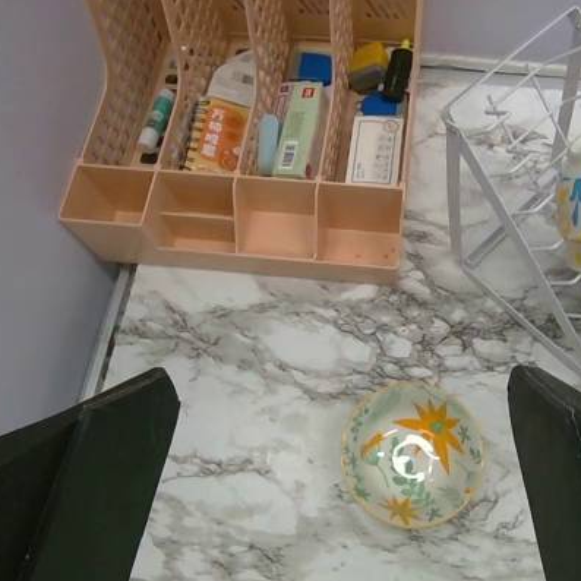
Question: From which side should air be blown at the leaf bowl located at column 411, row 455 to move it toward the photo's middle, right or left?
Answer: right

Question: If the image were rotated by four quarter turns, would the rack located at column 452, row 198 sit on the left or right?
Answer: right

